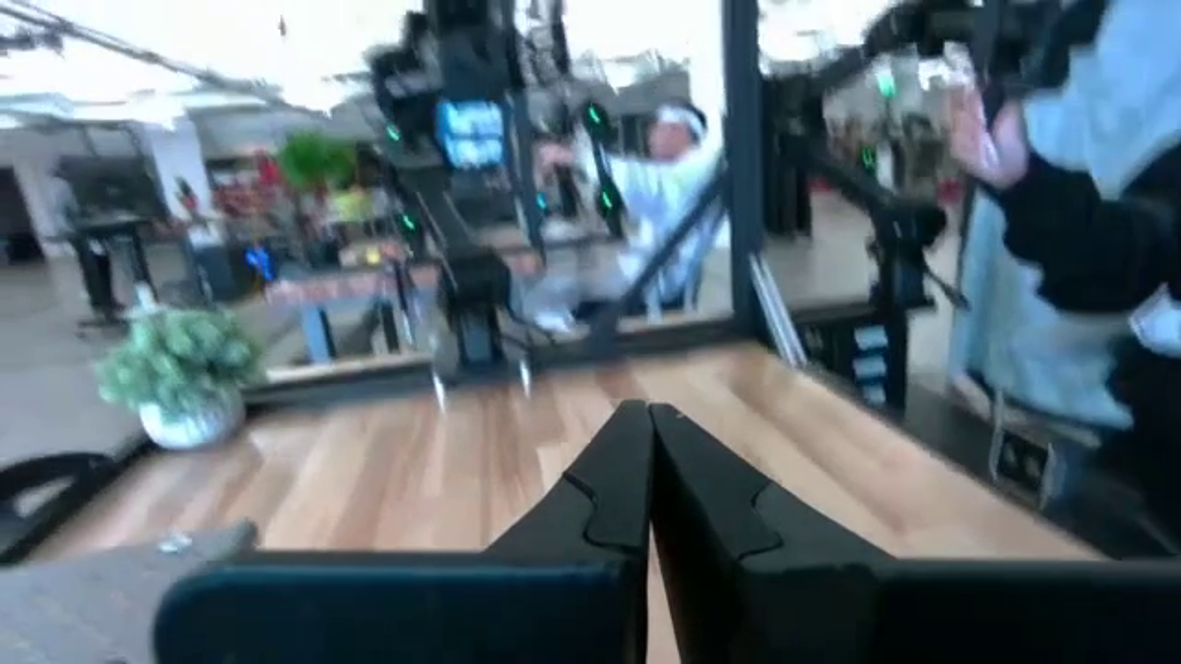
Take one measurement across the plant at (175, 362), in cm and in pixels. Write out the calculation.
Physical size: about 11.4 cm
Edges: (151, 313), (198, 407)
Size in pixels = sqrt((198 - 151)^2 + (407 - 313)^2) = 105 px
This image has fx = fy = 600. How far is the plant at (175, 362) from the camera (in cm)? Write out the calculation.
Distance from the camera = focal length * physical size / size in pixels = 600 * 11.4 / 105 = 65.1 cm
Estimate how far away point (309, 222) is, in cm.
219.4
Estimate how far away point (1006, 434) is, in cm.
41.6
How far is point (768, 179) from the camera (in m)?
0.763
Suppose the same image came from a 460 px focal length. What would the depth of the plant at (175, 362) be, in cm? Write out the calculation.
Distance from the camera = focal length * physical size / size in pixels = 460 * 11.4 / 105 = 49.9 cm
